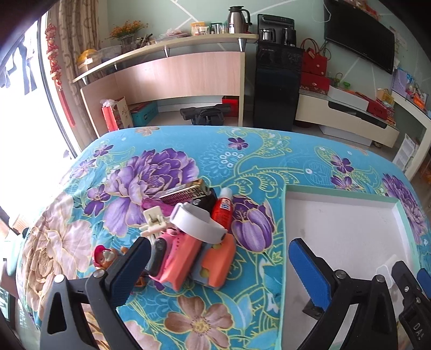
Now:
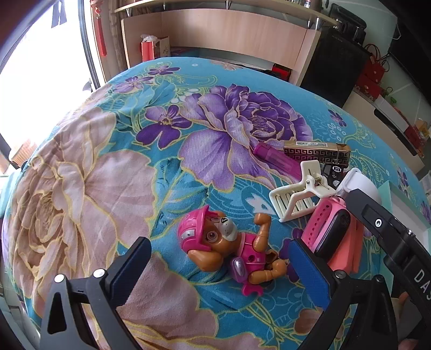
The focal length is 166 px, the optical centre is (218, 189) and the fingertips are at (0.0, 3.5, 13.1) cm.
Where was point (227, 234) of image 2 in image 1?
[106, 257]
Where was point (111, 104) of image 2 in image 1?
[70, 188]
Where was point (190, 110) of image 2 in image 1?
[110, 186]
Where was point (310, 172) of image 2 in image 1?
[150, 216]
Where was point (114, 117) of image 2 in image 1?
[72, 199]
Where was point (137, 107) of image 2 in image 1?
[84, 189]
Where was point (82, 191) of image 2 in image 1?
[61, 245]
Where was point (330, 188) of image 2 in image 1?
[162, 223]
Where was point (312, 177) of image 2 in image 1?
[151, 219]
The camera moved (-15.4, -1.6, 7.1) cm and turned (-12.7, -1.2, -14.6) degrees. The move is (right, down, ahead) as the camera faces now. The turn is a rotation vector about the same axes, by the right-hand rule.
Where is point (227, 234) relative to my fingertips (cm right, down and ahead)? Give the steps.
In image 1: (106, 257)
Lens distortion: too large to triangulate
Estimated depth ≈ 10.0 cm
Right of the camera = (x − centre x) × depth ÷ focal length = (227 − 218) × 10.0 ÷ 166 = 0.5 cm
Down from the camera = (y − centre y) × depth ÷ focal length = (234 − 189) × 10.0 ÷ 166 = 2.7 cm
From the fingertips = (right, down, depth) − fingertips = (0.5, 2.7, 10.0) − (0.0, 3.5, 13.1) = (0.5, -0.8, -3.1) cm
Is that point where the fingertips would close? maybe
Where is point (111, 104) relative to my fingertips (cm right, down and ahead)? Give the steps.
In image 1: (70, 188)
Lens distortion: too large to triangulate
Estimated depth ≈ 18.8 cm
Right of the camera ≈ -16.4 cm
Down from the camera ≈ -13.0 cm
From the fingertips = (right, down, depth) − fingertips = (-16.4, -13.0, 18.8) − (0.0, 3.5, 13.1) = (-16.4, -16.5, 5.7) cm
Is that point where the fingertips would close? no
